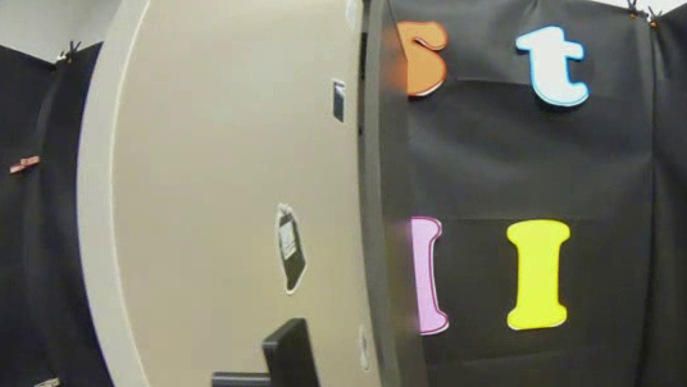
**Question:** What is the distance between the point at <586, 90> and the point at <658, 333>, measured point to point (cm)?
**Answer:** About 79.2 cm, straight-line.

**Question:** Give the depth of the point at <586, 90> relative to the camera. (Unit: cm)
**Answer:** Roughly 94.6 cm from the viewpoint.

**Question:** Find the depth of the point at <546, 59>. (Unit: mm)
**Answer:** Approximately 975 mm.

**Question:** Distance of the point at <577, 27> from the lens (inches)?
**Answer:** Close to 38.1 in.

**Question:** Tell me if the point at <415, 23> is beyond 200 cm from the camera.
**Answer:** No.

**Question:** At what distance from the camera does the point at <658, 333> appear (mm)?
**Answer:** 810 mm from the camera.

